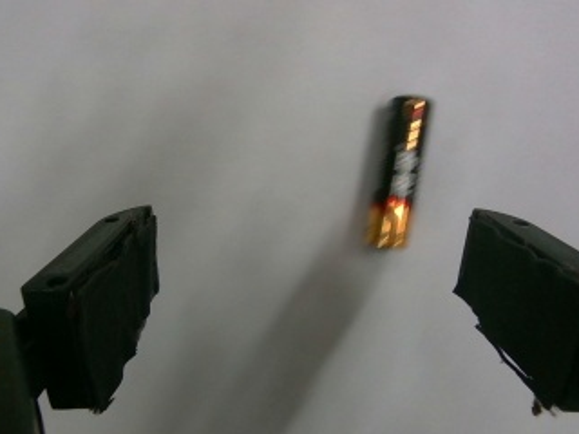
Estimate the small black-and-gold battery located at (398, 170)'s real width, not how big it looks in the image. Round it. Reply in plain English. The breadth of the small black-and-gold battery located at (398, 170) is about 1 centimetre.
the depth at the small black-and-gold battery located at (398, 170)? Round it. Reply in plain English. The small black-and-gold battery located at (398, 170) lies at roughly 13 centimetres from the camera.
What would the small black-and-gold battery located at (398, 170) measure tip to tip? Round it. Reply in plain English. The real-world length of the small black-and-gold battery located at (398, 170) comes to approximately 5 centimetres.
